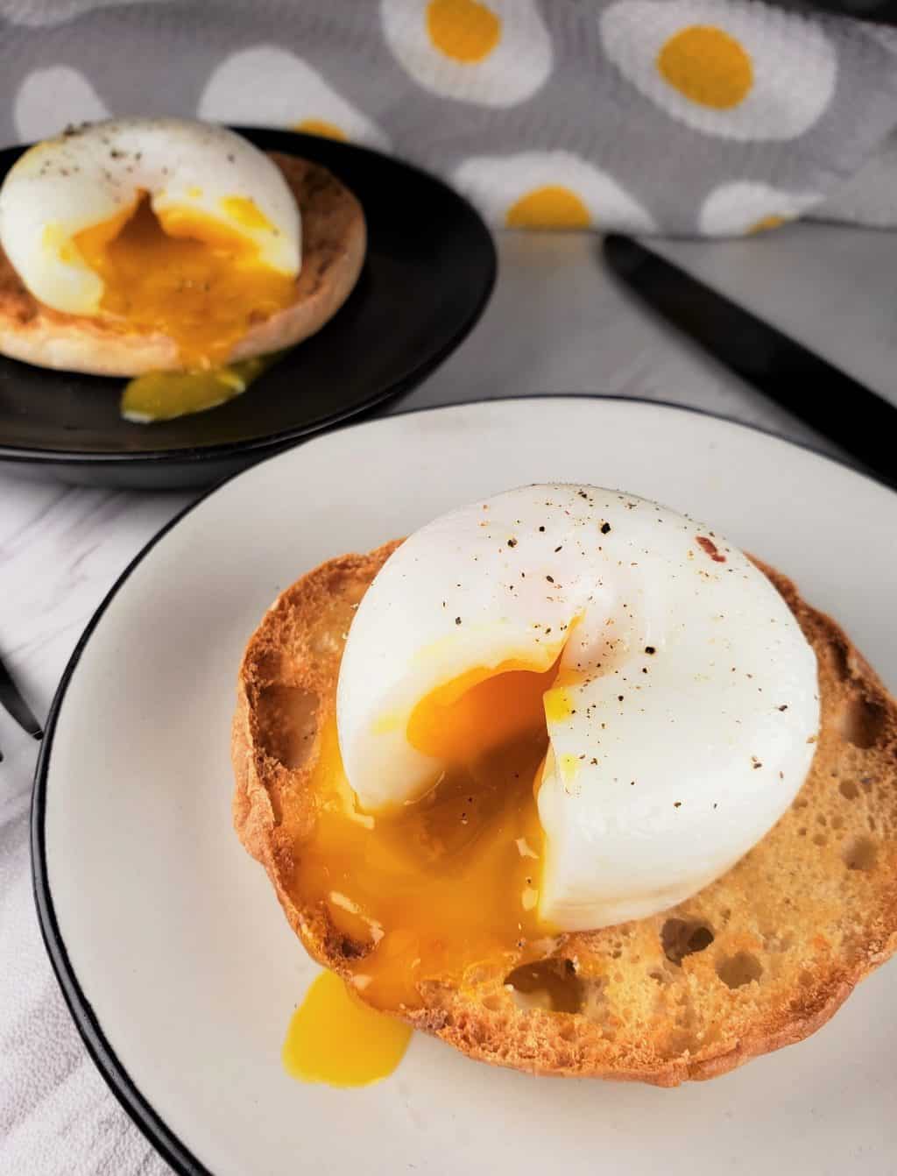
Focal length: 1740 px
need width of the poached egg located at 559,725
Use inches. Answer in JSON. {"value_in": 2.4}
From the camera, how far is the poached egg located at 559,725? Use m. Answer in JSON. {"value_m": 0.226}
